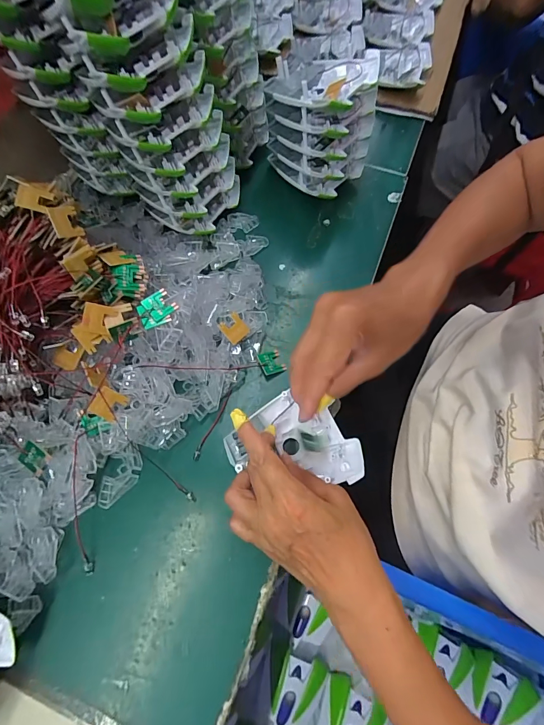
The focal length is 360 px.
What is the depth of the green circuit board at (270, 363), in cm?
36.6
